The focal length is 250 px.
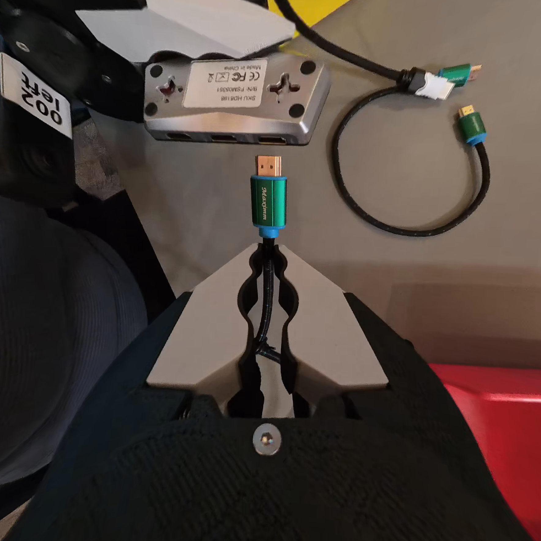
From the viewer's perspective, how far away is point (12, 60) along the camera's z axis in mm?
142

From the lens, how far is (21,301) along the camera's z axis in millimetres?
225

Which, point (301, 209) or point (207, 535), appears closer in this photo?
point (207, 535)

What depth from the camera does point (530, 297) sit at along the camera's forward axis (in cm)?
25.3

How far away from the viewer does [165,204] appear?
0.285 metres

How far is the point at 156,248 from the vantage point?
28.3 centimetres

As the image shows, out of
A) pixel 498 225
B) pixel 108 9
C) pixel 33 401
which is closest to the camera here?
pixel 108 9

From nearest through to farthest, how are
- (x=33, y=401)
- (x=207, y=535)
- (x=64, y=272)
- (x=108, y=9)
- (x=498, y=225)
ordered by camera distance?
(x=207, y=535) → (x=108, y=9) → (x=33, y=401) → (x=498, y=225) → (x=64, y=272)

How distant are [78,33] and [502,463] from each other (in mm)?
467

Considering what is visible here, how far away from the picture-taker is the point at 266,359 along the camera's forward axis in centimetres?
26.8

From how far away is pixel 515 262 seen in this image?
256 mm

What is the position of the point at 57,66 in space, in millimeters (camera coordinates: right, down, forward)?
(-129, -123, 148)

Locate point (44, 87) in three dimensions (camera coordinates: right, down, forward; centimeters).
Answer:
(-14.6, -11.9, 15.9)

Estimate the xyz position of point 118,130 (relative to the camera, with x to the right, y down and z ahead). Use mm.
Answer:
(-181, -168, 294)

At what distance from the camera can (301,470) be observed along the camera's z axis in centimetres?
4.6

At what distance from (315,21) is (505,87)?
0.721ft

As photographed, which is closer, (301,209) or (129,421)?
(129,421)

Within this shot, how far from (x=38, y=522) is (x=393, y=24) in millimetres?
437

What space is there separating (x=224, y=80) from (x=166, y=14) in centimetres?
3.3

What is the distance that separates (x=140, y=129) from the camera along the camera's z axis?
292mm

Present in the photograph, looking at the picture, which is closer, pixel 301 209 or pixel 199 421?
pixel 199 421

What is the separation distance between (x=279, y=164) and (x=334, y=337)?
9.0 cm

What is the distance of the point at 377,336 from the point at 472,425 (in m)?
0.275
